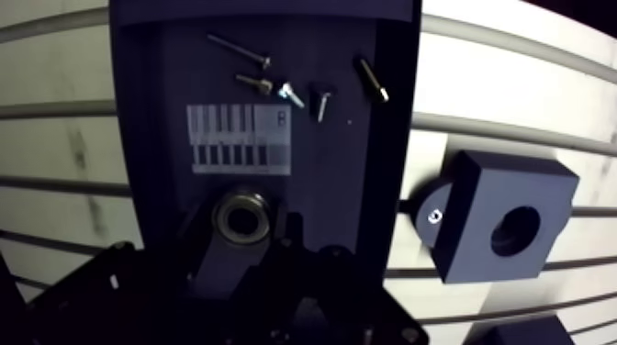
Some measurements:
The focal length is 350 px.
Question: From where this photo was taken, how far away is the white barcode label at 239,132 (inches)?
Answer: Its depth is about 6.5 in.

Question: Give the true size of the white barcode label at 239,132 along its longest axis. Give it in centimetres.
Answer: 5.0 cm.

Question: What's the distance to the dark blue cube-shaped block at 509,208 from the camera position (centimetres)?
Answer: It's about 16.6 cm away.

